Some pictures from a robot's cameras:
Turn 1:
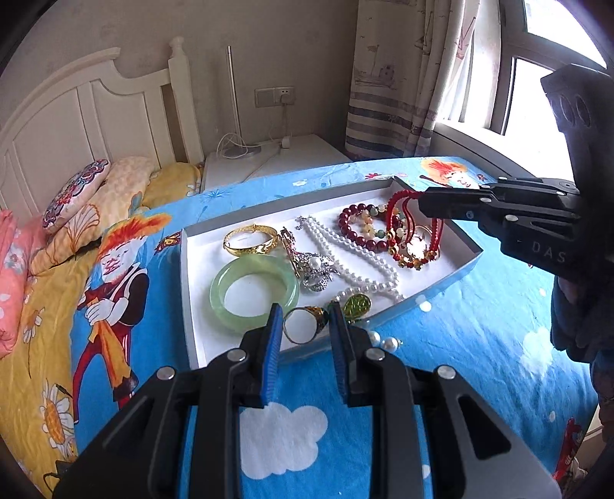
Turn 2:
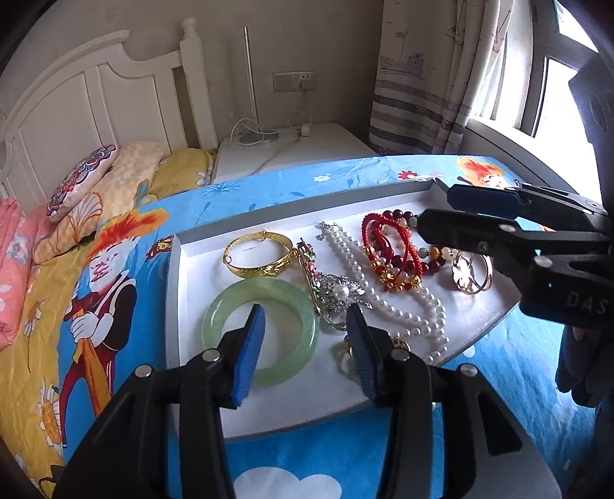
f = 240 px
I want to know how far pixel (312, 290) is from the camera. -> 16.5 cm
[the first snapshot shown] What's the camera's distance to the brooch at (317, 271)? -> 22.0 cm
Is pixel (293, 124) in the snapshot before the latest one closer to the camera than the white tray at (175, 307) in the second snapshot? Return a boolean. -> false
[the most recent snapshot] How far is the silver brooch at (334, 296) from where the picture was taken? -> 16.6 cm
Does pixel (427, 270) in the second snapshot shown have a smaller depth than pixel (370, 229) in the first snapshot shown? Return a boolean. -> true
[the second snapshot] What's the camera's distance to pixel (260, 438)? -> 11.0 cm
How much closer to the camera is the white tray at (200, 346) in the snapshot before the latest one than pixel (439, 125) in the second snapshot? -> 41.6 cm
